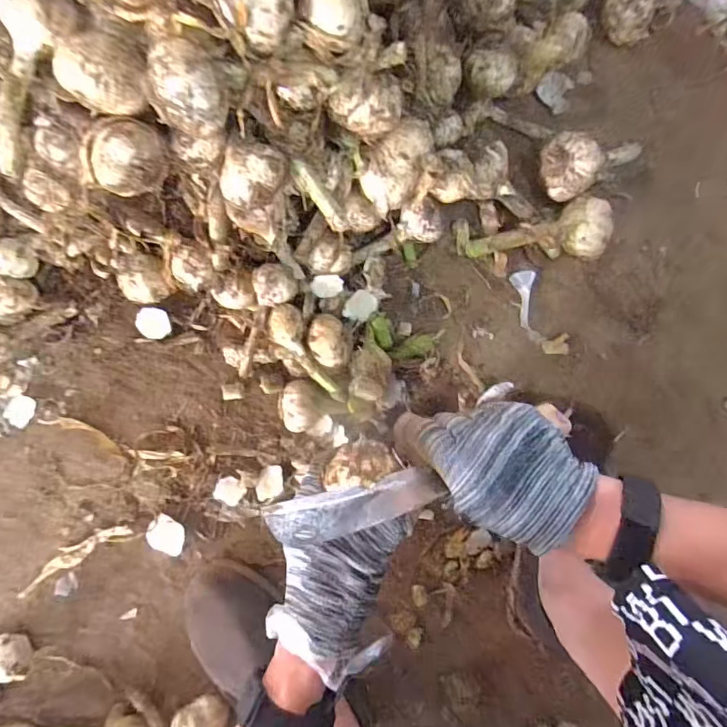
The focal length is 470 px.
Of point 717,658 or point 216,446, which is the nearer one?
point 717,658

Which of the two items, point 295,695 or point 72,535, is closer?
point 295,695

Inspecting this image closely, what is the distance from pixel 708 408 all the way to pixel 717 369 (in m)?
0.05

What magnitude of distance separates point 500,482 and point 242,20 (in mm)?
325

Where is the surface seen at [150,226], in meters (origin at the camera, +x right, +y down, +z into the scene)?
(-0.186, -0.119, 0.411)

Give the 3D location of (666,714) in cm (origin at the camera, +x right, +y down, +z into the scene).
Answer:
(17.8, 20.6, 27.6)

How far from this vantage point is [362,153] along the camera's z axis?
0.41 m

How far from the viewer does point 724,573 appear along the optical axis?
0.883 ft

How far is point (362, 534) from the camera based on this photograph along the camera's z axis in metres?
0.29

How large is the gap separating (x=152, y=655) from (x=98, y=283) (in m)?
0.38

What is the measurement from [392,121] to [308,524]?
0.31 metres

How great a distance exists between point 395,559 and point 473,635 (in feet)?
0.40

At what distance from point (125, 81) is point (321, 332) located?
9.36 inches

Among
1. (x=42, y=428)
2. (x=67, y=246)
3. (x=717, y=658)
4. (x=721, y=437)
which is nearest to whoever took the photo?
(x=717, y=658)

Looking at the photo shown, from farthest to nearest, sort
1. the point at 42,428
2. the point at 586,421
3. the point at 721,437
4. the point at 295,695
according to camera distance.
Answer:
the point at 721,437 > the point at 586,421 > the point at 42,428 > the point at 295,695

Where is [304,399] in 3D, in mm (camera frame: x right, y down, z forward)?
(-57, 34, 448)

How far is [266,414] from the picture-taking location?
1.589ft

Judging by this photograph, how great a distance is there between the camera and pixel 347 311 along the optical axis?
19.00 inches

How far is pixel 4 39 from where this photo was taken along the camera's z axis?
12.58 inches

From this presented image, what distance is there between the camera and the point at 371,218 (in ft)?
1.50

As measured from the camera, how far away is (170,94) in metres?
0.29

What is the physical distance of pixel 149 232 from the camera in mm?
411
